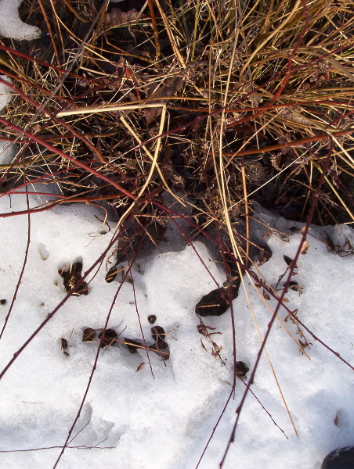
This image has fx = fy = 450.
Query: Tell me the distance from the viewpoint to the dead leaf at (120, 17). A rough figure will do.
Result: approximately 19 inches
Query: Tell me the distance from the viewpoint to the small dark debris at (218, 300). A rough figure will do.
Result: approximately 20 inches
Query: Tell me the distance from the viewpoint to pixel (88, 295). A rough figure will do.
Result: approximately 21 inches
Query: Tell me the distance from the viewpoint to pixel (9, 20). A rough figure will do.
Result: approximately 19 inches
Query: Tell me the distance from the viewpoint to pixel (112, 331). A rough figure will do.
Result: approximately 21 inches
